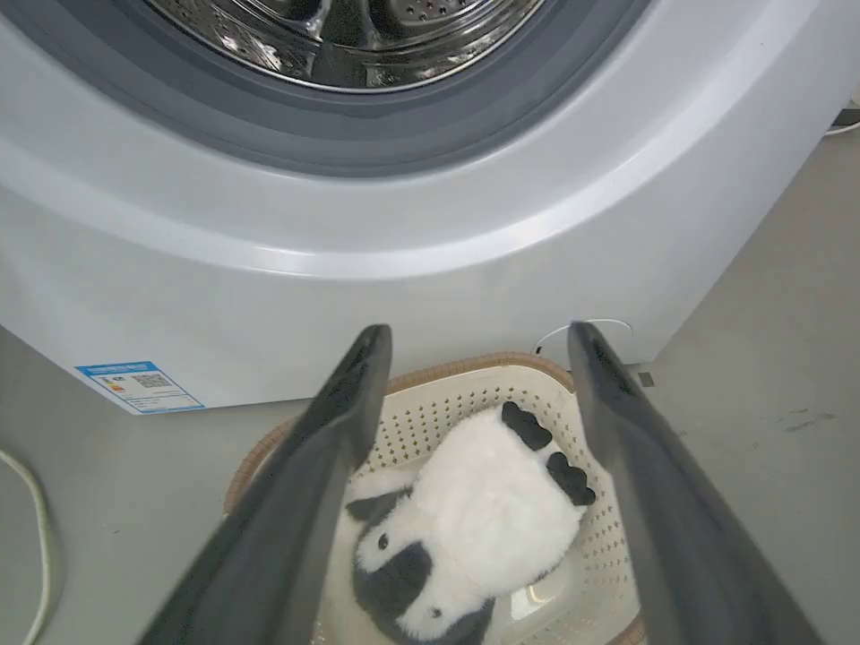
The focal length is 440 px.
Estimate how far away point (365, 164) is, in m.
0.283
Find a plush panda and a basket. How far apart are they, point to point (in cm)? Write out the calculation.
Plush panda: at (472, 520), depth ≈ 34.5 cm
Basket: at (591, 614), depth ≈ 34.2 cm
Gap across the image ≈ 12.1 cm
Depth gap = 34.5 - 34.2 = 0.3 cm
Total distance = sqrt(gap across the image^2 + depth gap^2) = sqrt(12.1^2 + 0.3^2) = 12.1 cm
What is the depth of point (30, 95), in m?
0.217
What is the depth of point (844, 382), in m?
0.579
